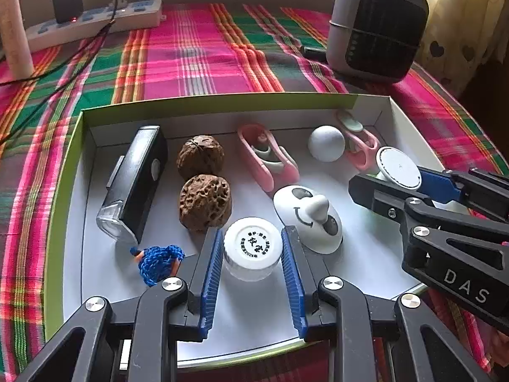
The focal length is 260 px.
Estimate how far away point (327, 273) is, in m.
0.086
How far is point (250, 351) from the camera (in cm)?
10.2
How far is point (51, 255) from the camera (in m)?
0.083
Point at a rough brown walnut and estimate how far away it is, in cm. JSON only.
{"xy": [200, 156], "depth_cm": 13.8}
